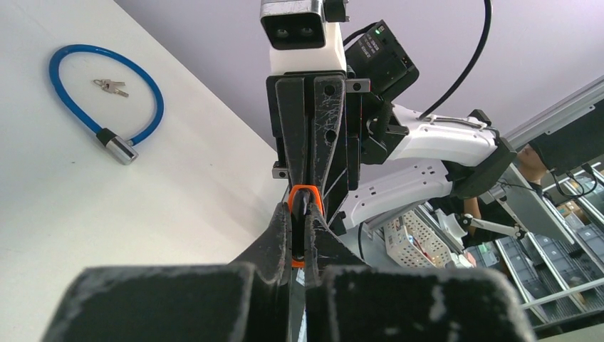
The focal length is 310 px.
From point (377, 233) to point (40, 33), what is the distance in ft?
2.947

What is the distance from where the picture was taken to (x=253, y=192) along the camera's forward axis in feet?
2.119

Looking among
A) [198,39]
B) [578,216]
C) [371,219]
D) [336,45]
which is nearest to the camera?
[336,45]

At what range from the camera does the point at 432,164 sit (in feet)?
1.716

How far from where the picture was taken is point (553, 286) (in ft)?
11.311

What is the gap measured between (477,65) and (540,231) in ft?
2.083

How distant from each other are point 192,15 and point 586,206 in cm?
453.4

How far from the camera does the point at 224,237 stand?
521 millimetres

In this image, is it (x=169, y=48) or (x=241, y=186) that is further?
(x=169, y=48)

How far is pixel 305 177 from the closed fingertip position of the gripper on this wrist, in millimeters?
67

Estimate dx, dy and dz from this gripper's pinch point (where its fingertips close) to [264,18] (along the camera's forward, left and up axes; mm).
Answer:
(46, 24, 116)

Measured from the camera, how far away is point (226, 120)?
722mm

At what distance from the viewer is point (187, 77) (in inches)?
28.11

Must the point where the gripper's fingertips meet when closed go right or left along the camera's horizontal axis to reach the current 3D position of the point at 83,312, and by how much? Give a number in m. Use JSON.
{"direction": "left", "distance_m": 0.022}

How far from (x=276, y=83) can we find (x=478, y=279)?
8.08 inches

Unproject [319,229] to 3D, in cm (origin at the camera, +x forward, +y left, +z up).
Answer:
(10.4, -0.5, -1.9)

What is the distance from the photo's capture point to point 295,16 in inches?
7.62

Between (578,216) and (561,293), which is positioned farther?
(578,216)

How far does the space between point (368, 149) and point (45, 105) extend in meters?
0.454

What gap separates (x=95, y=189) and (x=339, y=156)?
35.5cm

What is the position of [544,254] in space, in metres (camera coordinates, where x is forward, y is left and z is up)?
(3.703, -2.946, -1.000)

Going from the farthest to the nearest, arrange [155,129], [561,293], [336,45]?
[561,293] > [155,129] > [336,45]

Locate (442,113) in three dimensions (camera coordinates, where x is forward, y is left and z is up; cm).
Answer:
(74.4, -34.0, 14.3)

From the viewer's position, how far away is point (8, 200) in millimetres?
338

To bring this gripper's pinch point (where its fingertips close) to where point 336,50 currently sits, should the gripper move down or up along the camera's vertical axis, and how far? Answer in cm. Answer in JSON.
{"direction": "up", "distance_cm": 10.6}

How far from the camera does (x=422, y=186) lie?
1.672ft

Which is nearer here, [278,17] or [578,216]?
[278,17]
